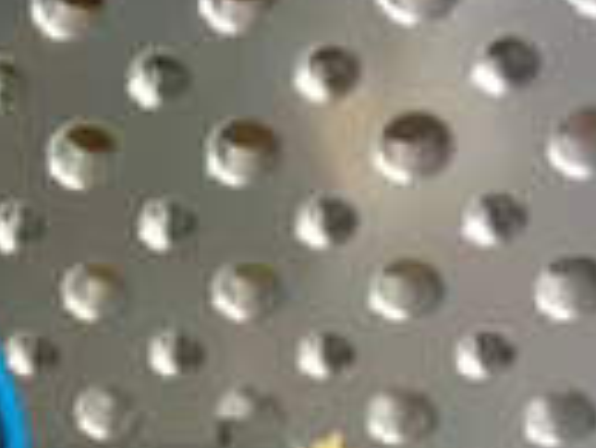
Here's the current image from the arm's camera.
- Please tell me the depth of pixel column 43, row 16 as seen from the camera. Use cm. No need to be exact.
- ~17 cm
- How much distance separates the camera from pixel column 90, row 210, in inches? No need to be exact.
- ~7 in
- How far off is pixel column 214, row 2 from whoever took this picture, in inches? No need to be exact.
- ~7 in
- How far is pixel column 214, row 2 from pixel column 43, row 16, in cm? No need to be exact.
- ~2 cm
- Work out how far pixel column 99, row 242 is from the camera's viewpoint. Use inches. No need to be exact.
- ~7 in
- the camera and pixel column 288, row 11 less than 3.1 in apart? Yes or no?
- No
